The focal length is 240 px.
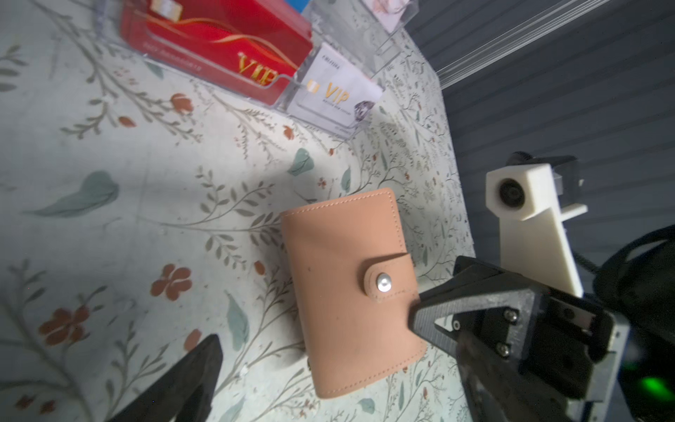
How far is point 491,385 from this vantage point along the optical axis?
0.242ft

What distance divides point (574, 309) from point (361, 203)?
143 millimetres

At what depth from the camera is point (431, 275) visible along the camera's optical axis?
368mm

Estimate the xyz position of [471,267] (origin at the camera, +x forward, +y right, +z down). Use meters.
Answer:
(0.187, 0.106, 0.042)

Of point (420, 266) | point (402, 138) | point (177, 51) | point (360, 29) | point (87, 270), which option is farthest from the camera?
point (402, 138)

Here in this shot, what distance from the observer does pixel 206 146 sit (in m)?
0.14

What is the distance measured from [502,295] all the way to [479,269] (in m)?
0.04

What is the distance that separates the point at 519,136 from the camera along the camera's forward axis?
1.987 feet

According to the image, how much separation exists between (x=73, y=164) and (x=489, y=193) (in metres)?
0.24

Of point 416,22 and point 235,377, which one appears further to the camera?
point 416,22

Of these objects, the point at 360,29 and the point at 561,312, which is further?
the point at 360,29

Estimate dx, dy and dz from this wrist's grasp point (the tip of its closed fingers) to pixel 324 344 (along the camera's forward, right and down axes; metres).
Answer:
(0.037, -0.006, 0.018)

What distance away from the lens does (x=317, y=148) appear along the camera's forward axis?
0.728ft

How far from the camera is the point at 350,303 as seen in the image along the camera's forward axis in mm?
137

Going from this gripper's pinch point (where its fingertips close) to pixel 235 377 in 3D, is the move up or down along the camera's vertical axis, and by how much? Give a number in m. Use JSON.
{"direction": "down", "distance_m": 0.036}

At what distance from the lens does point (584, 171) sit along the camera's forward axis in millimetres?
526

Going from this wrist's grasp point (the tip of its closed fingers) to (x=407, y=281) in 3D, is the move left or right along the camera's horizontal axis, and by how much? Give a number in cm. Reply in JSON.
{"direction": "right", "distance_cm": 4.5}

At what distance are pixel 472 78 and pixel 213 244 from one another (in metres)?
0.81

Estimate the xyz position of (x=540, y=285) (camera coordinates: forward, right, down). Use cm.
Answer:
(15.1, 12.9, 4.4)

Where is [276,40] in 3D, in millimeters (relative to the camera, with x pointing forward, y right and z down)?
(144, -37, -97)

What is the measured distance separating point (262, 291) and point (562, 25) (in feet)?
2.77

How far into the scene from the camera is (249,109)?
173 millimetres

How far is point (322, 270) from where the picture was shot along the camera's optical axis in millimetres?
134

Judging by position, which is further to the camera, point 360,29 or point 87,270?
point 360,29

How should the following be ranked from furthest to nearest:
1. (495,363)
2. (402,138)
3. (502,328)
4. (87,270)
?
(402,138), (502,328), (87,270), (495,363)

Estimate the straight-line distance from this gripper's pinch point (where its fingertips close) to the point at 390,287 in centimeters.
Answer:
5.9

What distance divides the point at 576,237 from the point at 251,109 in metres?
0.71
